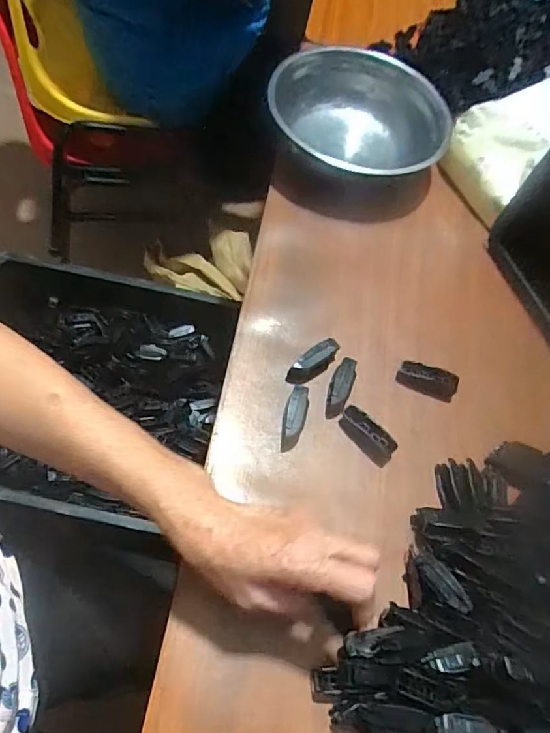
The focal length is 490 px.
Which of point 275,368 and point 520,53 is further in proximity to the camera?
point 520,53

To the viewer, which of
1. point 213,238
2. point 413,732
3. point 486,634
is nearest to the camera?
point 413,732

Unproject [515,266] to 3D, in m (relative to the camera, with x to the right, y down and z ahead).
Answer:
(0.261, -0.102, 0.594)

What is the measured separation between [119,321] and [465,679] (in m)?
0.789

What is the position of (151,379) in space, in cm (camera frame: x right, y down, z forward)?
(-22.8, 3.2, 87.3)

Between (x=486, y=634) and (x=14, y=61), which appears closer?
(x=486, y=634)

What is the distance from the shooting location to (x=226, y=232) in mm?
1200

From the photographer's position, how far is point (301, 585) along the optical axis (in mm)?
280

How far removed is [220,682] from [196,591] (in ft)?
0.217

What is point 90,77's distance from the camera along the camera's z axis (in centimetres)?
107.3

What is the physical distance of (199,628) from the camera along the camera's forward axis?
0.339 m

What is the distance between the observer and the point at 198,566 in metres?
0.293

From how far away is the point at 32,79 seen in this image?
0.874m

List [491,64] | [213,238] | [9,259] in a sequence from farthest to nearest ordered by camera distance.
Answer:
[213,238]
[9,259]
[491,64]

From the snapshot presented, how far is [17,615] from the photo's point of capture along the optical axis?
1.237ft

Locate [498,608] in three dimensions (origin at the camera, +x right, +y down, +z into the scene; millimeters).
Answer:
(163, 181, 357)

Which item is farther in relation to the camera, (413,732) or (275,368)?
(275,368)

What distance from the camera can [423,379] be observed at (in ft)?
1.622

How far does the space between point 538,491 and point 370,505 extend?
0.152 m

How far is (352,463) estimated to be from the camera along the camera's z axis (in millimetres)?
440

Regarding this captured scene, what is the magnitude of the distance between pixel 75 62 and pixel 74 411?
39.83 inches

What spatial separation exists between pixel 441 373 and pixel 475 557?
6.97 inches

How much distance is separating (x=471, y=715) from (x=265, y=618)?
5.99 inches
